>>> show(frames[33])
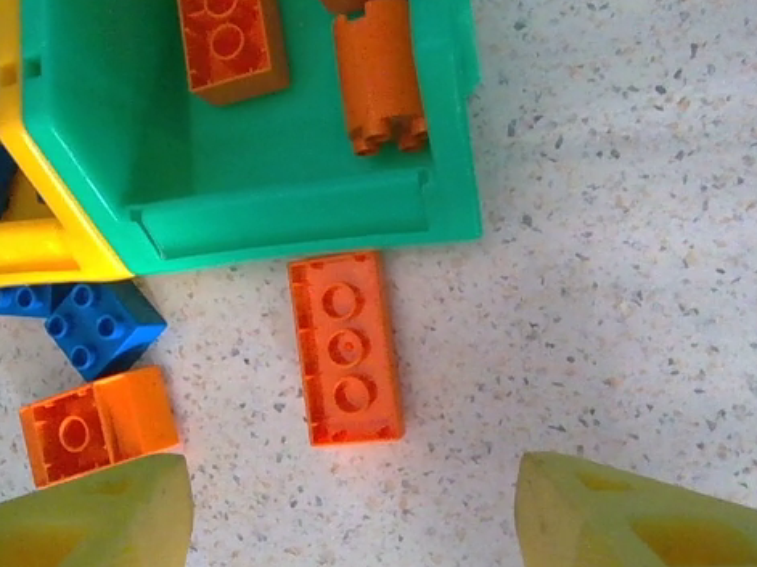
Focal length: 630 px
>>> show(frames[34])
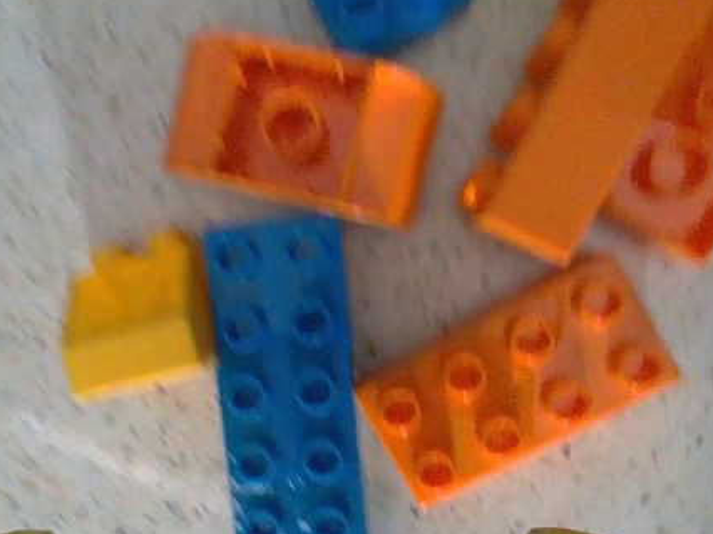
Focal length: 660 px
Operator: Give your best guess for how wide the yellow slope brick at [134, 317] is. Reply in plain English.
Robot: Around 3.4cm, I'd say.
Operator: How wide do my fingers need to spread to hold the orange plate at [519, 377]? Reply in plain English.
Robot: Around 3.3cm across.
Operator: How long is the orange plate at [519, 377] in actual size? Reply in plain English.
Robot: Looks like 6.3cm.
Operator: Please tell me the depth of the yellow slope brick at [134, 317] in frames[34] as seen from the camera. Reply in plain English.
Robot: About 14.6cm from the camera.
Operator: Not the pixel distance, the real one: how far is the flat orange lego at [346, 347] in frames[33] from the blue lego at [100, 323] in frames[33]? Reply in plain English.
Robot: 9.1cm or so.
